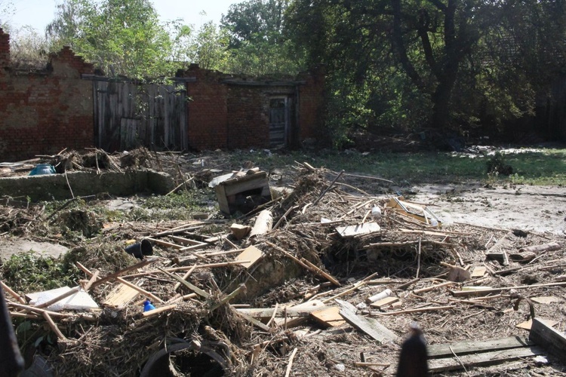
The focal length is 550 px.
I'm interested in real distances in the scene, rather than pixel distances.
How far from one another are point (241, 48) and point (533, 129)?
18.0 m

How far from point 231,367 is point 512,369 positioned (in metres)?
2.12

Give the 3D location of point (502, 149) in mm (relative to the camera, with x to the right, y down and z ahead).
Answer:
(8962, -1589, 22594)

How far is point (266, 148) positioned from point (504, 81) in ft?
30.2

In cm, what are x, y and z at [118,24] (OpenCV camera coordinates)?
(-595, -592, 1994)

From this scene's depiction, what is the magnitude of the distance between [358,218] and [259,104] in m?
13.1

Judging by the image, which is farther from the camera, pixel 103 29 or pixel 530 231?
pixel 103 29

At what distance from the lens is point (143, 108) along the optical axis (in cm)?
1684

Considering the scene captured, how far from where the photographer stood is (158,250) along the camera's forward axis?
643 centimetres

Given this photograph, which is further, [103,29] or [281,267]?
[103,29]

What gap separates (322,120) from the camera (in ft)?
67.6

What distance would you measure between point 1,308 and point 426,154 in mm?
19582

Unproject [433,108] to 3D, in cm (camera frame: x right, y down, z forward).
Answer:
(600, -320, 2203)

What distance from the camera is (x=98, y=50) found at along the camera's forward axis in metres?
18.8

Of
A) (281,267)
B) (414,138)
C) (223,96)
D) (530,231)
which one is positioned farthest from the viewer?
(414,138)

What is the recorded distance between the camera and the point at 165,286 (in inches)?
202

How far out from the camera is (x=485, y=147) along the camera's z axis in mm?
23484

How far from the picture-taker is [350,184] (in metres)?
12.2

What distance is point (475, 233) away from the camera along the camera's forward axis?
776 cm

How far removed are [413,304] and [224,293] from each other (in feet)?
6.12

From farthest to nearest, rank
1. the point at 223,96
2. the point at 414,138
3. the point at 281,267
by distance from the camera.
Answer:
the point at 414,138 > the point at 223,96 > the point at 281,267

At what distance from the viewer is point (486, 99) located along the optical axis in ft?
74.2

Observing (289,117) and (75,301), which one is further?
(289,117)
